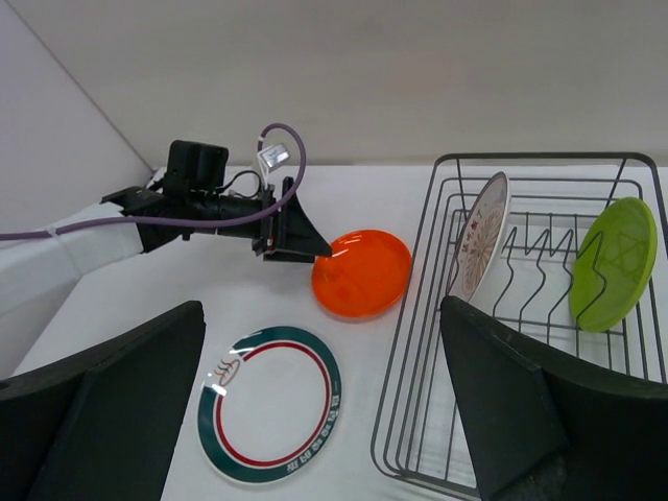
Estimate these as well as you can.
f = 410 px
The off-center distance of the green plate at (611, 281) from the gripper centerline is 0.290 m right.
